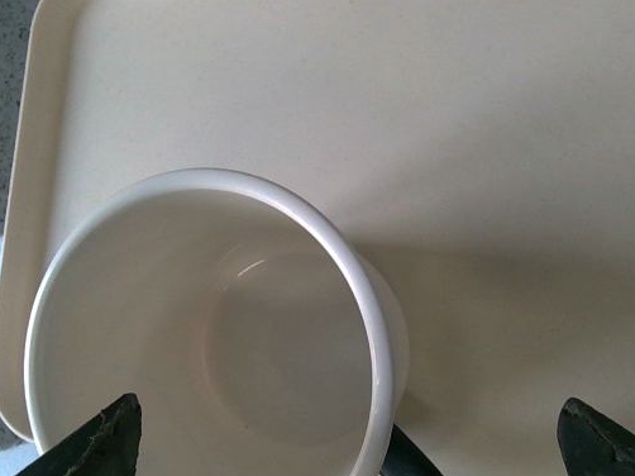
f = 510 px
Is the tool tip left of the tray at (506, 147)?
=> Yes
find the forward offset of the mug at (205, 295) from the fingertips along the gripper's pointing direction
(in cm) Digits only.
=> 9.2
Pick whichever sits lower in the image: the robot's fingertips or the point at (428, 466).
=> The point at (428, 466)
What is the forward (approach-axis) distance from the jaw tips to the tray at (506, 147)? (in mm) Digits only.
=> 108
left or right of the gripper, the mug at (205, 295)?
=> left
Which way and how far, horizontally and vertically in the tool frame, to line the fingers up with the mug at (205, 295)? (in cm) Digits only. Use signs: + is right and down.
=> -4.8, 2.6
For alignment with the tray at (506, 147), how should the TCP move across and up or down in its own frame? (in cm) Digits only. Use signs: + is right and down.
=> 6.3, -2.6
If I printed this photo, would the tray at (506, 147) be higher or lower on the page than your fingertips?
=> Higher
